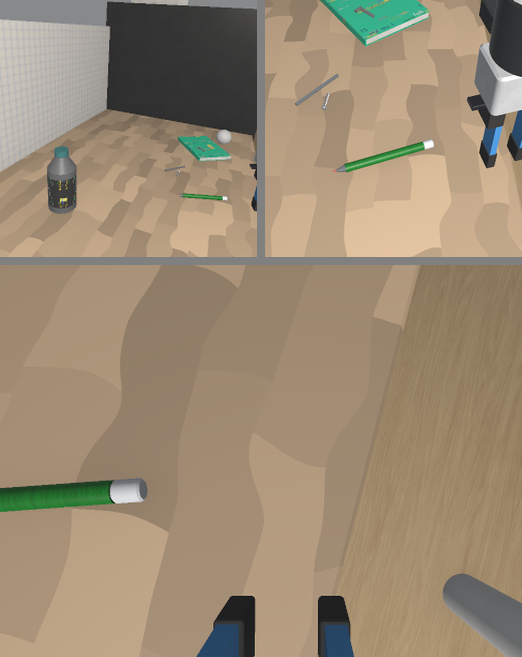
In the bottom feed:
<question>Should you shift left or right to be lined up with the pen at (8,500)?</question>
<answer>left</answer>
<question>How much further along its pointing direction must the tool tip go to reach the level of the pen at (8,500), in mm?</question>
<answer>about 12 mm</answer>
